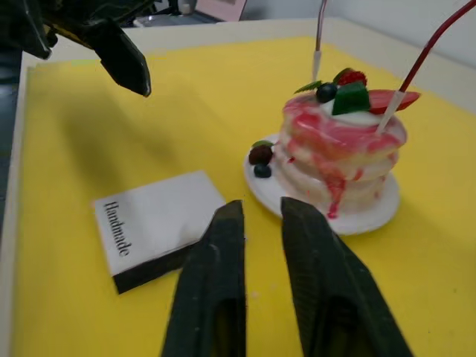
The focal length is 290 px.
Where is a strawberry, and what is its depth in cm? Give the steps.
Location: (349, 77)
Opposite edges: (339, 78), (366, 78)
Span in pixels = 366 - 339 = 27 px
Physical span ≈ 1.8 cm
Distance from the camera = focal length × physical span / span in pixels = 290 × 1.8 / 27 = 19.3 cm
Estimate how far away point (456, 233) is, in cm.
21.7
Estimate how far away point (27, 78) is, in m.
0.369
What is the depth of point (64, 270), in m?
0.173
